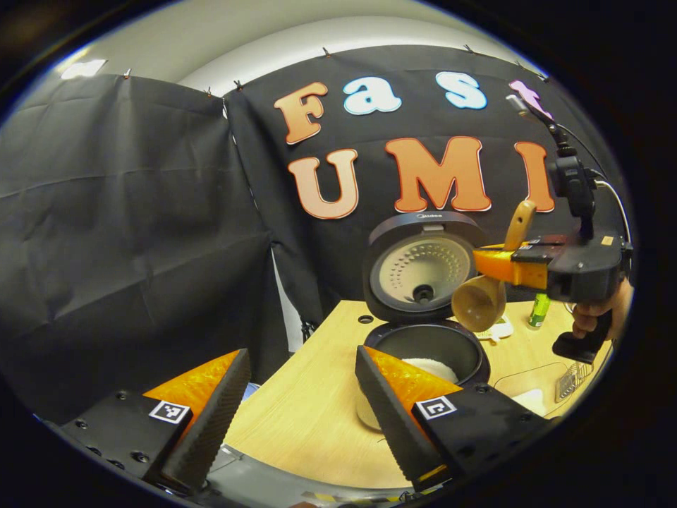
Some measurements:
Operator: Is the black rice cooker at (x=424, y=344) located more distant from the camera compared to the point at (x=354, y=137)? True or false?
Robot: False.
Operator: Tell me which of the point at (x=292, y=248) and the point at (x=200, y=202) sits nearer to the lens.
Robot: point at (x=200, y=202)
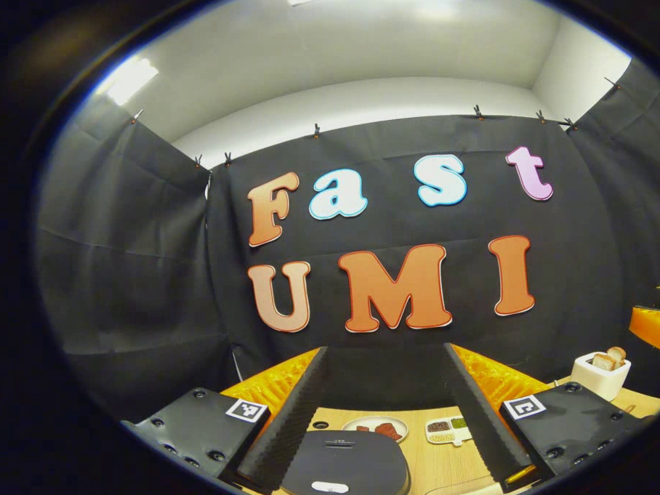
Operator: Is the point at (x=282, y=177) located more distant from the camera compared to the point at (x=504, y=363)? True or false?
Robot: True.
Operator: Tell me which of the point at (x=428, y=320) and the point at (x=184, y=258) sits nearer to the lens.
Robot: point at (x=428, y=320)
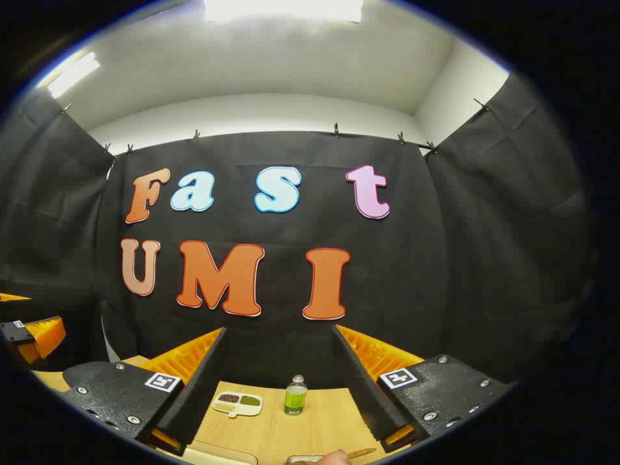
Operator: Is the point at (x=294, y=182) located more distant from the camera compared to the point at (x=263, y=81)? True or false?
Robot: False.
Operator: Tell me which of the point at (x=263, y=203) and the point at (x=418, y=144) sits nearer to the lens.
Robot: point at (x=263, y=203)
